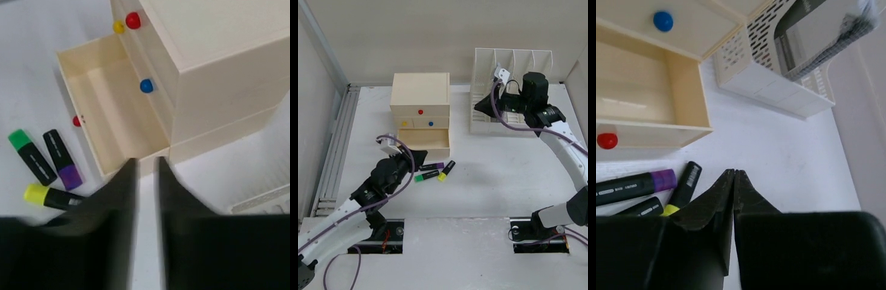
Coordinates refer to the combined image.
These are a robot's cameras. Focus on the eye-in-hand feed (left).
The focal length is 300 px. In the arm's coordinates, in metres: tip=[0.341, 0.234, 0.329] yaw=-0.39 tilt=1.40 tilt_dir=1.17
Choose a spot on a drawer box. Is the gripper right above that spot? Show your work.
Drawer box: at (217, 8)
Where the gripper would land: (146, 249)
Offset right in the picture ≈ 0.065 m
Offset up in the picture ≈ 0.183 m
Picture right, in the arm's axes = (cos(yaw), sin(yaw)) = (cos(-0.39), sin(-0.39)) = (0.925, -0.380)
Picture up, in the arm's axes = (-sin(yaw), cos(yaw)) = (0.380, 0.925)
Move = offset right × picture right + offset up × picture up = 0.065 × (0.925, -0.380) + 0.183 × (0.380, 0.925) = (0.130, 0.145) m
New position = tip + move = (0.341, 0.234) + (0.130, 0.145) = (0.471, 0.379) m
Distance to move = √(0.130² + 0.145²) = 0.195 m
Lined up (within 0.02 m)? 0.195 ≥ 0.02, so no
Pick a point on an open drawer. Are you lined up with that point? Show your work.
Open drawer: at (103, 107)
Where the gripper would land: (146, 249)
Offset right in the picture ≈ -0.075 m
Offset up in the picture ≈ 0.224 m
Picture right, in the arm's axes = (cos(yaw), sin(yaw)) = (cos(-0.39), sin(-0.39)) = (0.925, -0.380)
Picture up, in the arm's axes = (-sin(yaw), cos(yaw)) = (0.380, 0.925)
Move = offset right × picture right + offset up × picture up = -0.075 × (0.925, -0.380) + 0.224 × (0.380, 0.925) = (0.016, 0.236) m
New position = tip + move = (0.341, 0.234) + (0.016, 0.236) = (0.357, 0.470) m
Distance to move = √(0.016² + 0.236²) = 0.237 m
Lined up (within 0.02 m)? 0.237 ≥ 0.02, so no
